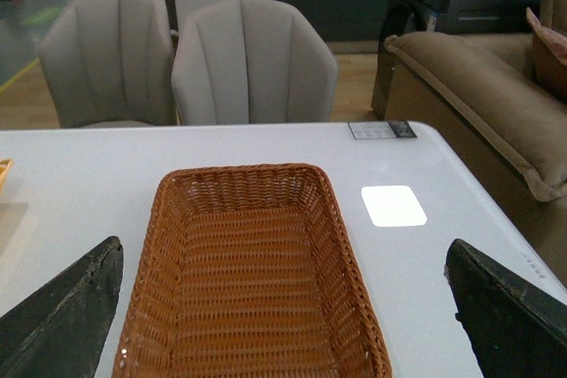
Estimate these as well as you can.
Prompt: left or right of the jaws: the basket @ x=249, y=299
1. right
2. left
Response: 2

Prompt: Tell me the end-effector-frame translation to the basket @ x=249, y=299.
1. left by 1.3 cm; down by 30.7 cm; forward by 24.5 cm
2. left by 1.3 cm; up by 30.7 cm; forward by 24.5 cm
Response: 1

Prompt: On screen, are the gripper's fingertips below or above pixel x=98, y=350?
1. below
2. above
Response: 2

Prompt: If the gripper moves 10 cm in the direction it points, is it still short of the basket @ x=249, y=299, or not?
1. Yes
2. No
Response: 1

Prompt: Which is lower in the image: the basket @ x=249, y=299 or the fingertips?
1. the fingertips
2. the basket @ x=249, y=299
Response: 2

